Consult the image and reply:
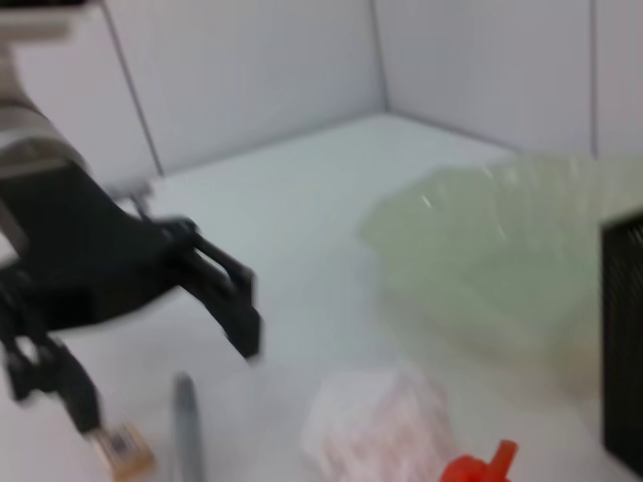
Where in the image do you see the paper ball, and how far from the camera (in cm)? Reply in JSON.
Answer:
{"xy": [377, 427], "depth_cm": 27.4}

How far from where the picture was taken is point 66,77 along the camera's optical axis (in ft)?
2.358

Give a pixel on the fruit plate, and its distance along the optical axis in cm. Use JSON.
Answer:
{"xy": [482, 252], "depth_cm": 45.1}

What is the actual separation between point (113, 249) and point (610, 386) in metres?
0.222

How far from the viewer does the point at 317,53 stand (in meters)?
0.835

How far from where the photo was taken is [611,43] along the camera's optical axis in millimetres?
504

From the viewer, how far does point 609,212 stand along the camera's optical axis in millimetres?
429

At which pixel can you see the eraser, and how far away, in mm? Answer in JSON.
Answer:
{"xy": [122, 448], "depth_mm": 326}

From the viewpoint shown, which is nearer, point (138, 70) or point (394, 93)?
point (138, 70)

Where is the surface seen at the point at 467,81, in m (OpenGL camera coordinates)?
(0.159, 0.184, -0.700)

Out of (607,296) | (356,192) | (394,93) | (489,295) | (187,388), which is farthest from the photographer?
(394,93)

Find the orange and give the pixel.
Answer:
(482, 465)

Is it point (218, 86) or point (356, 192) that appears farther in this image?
point (218, 86)

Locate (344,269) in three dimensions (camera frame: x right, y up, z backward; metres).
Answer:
(0.013, -0.022, -0.485)

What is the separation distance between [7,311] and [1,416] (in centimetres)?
18.1

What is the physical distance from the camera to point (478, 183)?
18.83 inches

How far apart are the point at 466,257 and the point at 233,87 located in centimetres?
47.3

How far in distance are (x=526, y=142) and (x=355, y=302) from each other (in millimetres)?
313

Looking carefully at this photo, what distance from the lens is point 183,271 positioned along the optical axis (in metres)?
0.285

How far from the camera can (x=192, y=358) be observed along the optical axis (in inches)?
16.08

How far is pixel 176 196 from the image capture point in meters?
0.715
